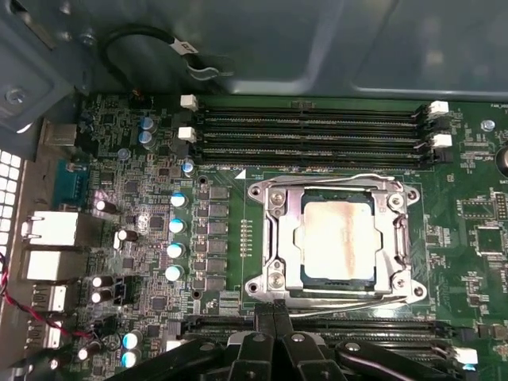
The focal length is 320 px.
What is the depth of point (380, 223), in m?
0.179
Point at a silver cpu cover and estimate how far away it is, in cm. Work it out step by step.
Pixel: (279, 231)
Endpoints: (263, 245), (409, 241)
Size in pixels = sqrt((409 - 263)^2 + (245 - 241)^2) = 146 px
True size ≈ 8.3 cm
Depth = focal length * true size / size in pixels = 320 * 8.3 / 146 = 18.2 cm
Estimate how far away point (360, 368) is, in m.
0.102
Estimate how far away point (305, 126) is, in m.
0.193
